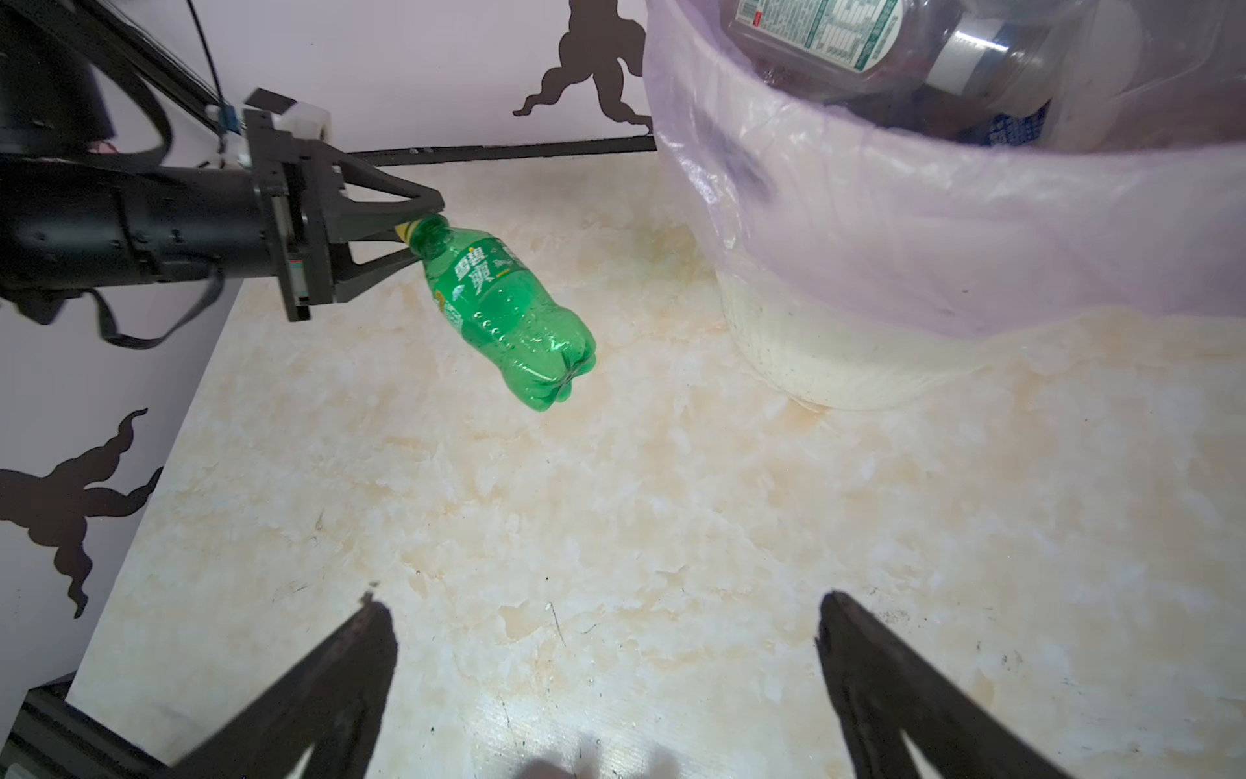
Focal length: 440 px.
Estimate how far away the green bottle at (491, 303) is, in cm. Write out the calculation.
Real span ≈ 5.4 cm
Endpoints: (460, 332), (528, 270)
Apparent span = √((528 − 460)² + (332 − 270)²) = 92 px
Depth = focal length × real span ÷ apparent span = 440 × 5.4 ÷ 92 = 25.8 cm
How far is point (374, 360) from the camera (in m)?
0.53
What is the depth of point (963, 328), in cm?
17.0
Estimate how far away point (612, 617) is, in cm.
37.5
